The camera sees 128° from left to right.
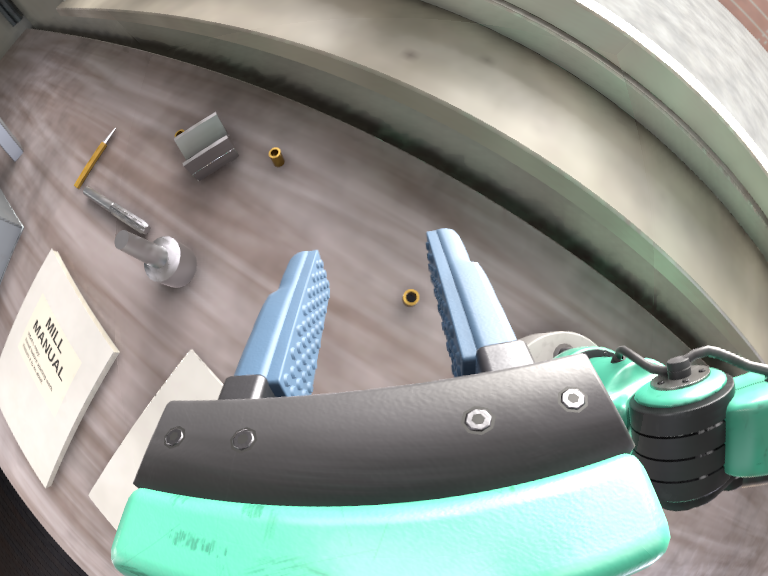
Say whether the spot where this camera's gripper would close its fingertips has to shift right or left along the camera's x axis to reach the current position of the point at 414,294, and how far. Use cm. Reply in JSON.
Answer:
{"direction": "right", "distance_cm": 3.3}

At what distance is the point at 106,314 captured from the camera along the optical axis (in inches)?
13.21

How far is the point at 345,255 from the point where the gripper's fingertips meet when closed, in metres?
0.241

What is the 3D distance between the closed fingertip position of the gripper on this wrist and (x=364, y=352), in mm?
233

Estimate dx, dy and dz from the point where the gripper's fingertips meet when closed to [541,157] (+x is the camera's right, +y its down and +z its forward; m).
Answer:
(0.146, -0.110, 0.155)

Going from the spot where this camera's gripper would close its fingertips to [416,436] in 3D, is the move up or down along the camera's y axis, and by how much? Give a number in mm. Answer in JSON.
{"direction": "down", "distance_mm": 29}

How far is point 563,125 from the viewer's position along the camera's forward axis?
283 millimetres

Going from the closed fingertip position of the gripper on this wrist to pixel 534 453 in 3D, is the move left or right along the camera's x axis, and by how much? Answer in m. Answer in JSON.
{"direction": "right", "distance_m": 0.022}

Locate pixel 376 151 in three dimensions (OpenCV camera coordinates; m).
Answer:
(-0.009, -0.159, 0.380)

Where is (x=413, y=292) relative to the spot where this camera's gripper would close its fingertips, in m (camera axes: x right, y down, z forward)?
(0.032, 0.014, 0.219)

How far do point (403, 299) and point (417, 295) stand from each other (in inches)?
0.56

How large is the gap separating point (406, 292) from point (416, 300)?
1.3cm

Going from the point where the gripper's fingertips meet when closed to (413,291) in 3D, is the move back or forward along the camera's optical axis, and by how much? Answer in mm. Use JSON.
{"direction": "forward", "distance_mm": 216}

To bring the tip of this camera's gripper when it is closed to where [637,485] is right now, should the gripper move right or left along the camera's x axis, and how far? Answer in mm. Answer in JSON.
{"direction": "right", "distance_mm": 33}

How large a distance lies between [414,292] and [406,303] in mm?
14

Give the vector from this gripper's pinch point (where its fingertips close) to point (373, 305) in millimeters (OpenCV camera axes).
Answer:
(-8, 27, 229)

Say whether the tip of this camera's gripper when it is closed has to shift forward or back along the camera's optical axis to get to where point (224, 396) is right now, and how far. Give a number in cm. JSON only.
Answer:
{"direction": "back", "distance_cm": 5.8}

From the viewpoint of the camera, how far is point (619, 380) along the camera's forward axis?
18.3cm

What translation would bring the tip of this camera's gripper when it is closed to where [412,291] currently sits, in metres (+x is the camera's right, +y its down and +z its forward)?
(0.031, 0.013, 0.216)

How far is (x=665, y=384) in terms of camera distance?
0.142m
